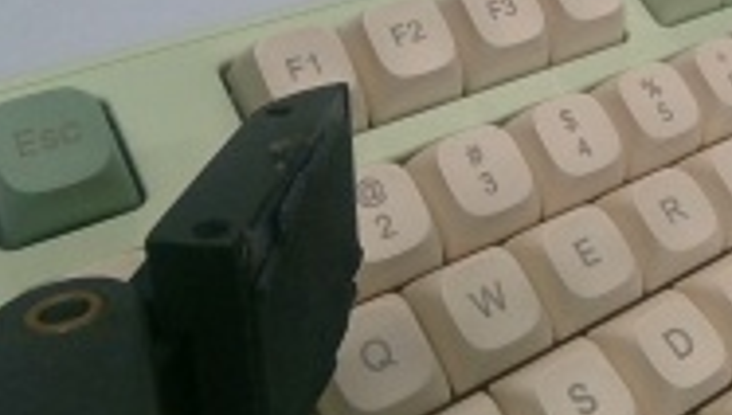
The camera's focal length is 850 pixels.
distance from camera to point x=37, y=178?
0.122 metres
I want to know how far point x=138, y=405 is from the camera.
0.063 metres
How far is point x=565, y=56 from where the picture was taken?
0.155 metres
